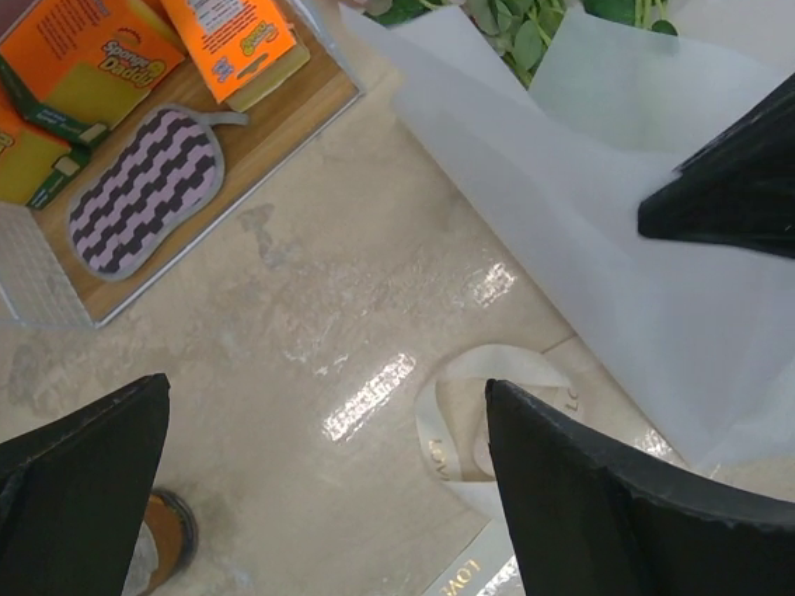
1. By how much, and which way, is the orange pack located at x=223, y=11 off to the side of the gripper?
Left by 8.4 cm.
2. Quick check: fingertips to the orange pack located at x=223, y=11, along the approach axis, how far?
~33.3 cm.
